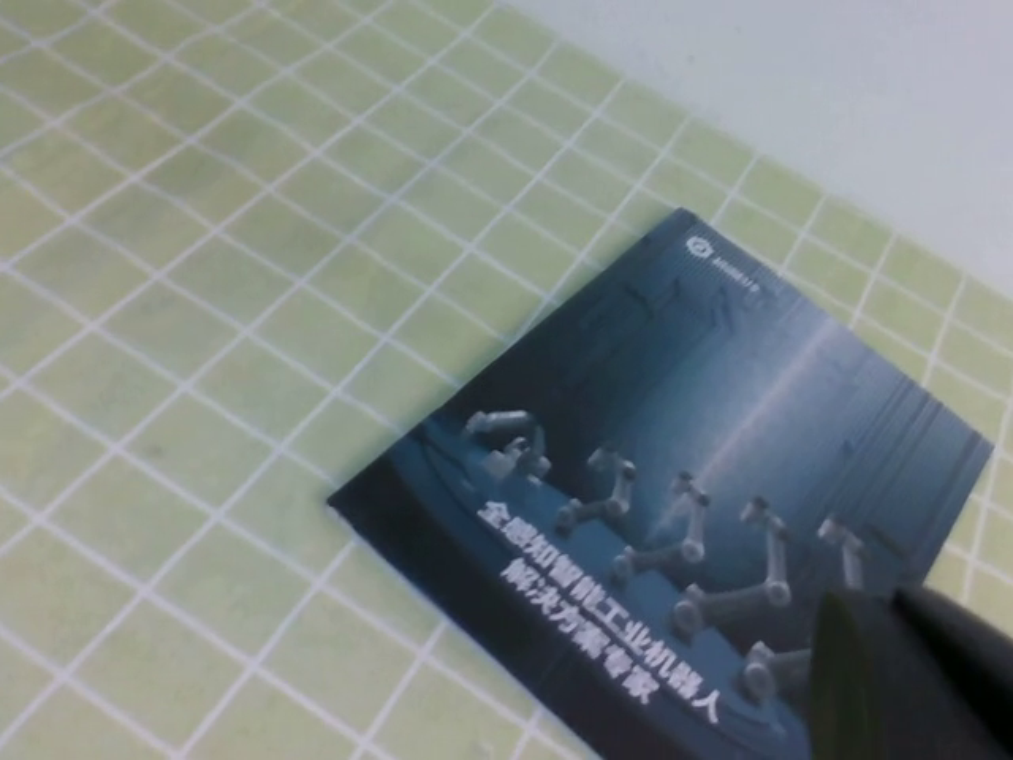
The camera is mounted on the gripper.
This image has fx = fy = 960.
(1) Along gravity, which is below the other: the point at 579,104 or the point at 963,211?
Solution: The point at 579,104
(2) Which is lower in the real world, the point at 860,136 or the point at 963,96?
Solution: The point at 860,136
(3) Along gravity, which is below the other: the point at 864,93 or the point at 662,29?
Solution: The point at 662,29
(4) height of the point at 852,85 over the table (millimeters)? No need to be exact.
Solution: 65 mm
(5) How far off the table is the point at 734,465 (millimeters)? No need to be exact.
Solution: 0 mm
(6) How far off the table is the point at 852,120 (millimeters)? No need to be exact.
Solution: 47 mm
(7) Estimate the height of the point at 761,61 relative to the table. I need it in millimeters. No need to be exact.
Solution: 51 mm
